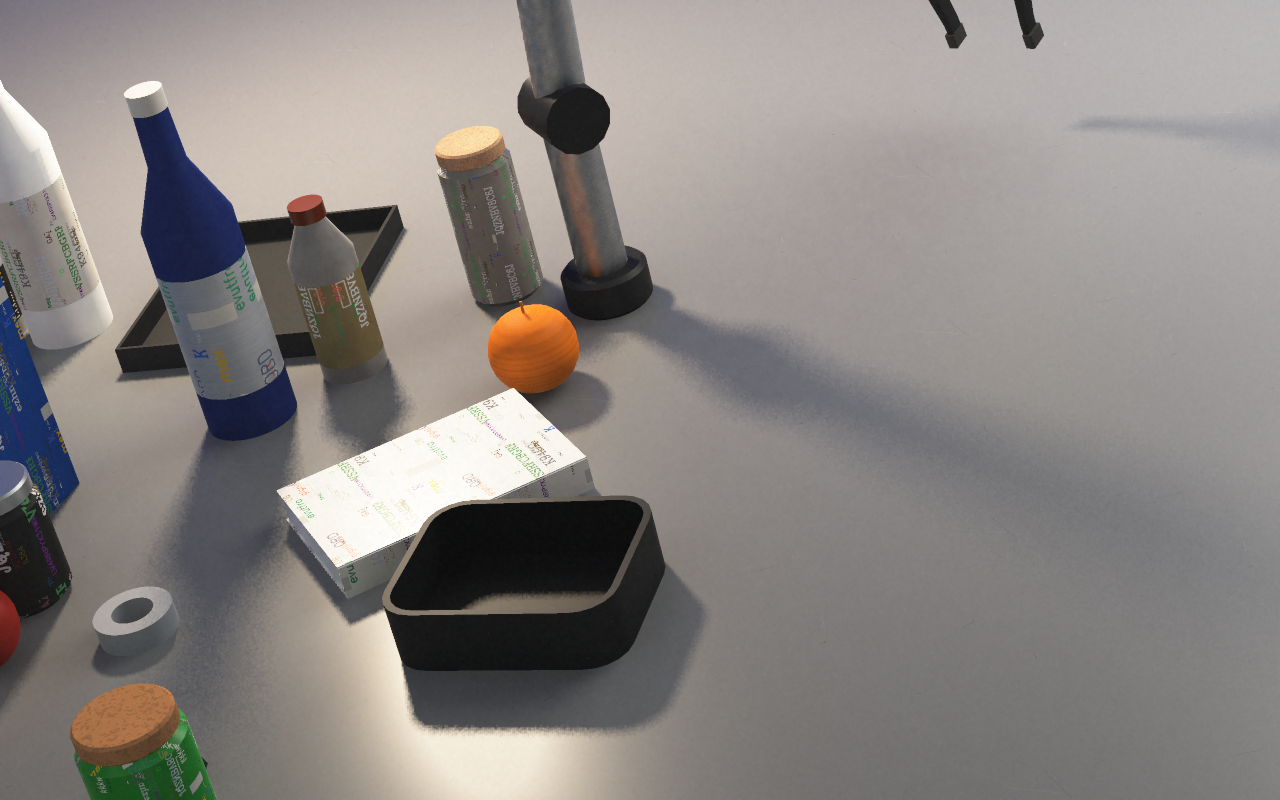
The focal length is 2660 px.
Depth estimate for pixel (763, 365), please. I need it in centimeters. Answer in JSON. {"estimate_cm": 210}
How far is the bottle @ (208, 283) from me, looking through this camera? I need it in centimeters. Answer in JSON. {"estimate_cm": 211}
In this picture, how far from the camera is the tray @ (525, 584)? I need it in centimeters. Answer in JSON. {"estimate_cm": 190}
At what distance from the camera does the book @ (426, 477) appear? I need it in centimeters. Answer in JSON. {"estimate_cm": 201}
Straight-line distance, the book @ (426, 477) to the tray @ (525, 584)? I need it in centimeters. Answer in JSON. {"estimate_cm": 15}
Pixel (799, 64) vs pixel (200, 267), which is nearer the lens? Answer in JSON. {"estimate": "pixel (200, 267)"}
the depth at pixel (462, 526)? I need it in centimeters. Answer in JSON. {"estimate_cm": 194}
